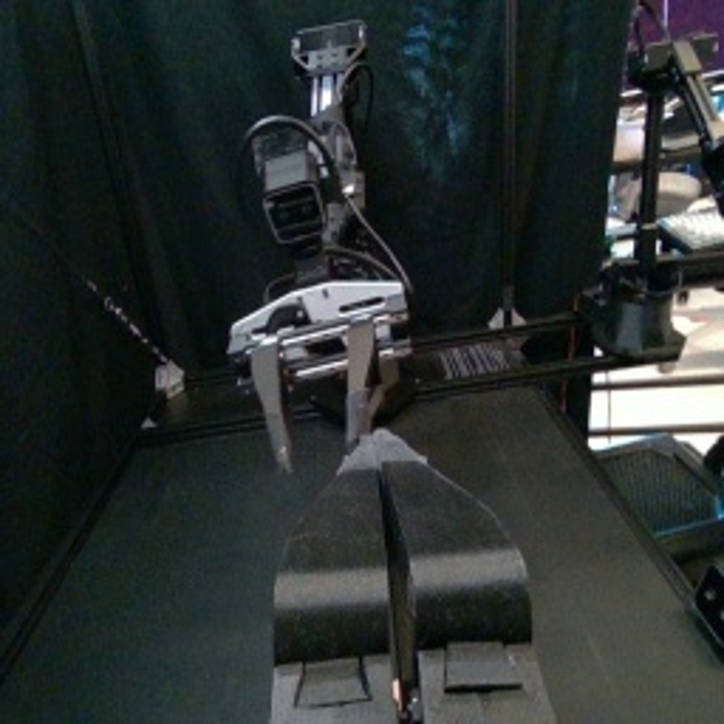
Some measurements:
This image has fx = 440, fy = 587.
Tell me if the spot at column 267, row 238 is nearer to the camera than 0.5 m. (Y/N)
N
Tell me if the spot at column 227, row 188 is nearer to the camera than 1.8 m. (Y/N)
Y
